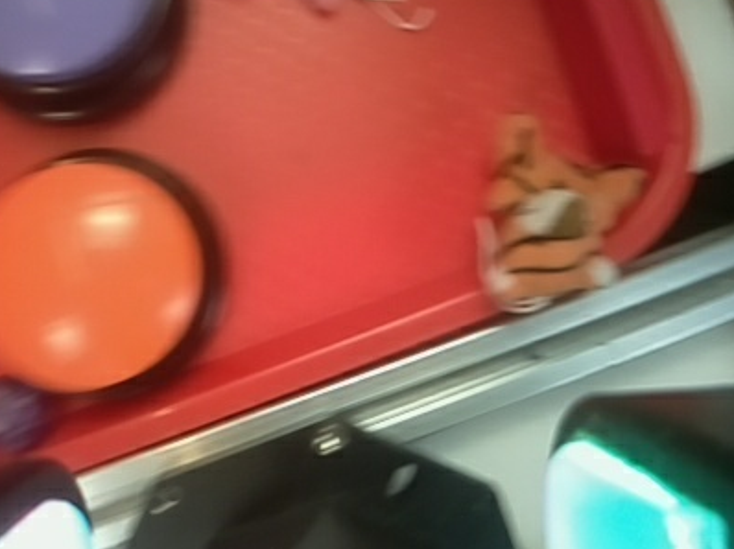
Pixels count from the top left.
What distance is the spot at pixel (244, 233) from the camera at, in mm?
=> 218 mm
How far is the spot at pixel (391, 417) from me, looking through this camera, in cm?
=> 20.8 cm
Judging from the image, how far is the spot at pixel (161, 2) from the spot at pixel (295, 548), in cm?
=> 17.5 cm
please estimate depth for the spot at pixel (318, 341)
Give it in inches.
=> 8.3 in
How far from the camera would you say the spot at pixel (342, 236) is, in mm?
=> 222 mm
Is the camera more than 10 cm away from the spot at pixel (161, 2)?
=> yes
